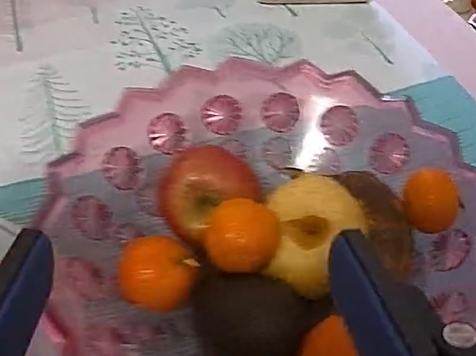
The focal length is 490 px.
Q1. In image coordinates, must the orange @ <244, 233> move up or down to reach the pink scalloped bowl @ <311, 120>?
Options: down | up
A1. up

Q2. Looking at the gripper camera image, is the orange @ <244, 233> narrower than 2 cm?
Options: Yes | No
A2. No

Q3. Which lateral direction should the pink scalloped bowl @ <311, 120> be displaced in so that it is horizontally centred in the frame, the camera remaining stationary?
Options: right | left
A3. left

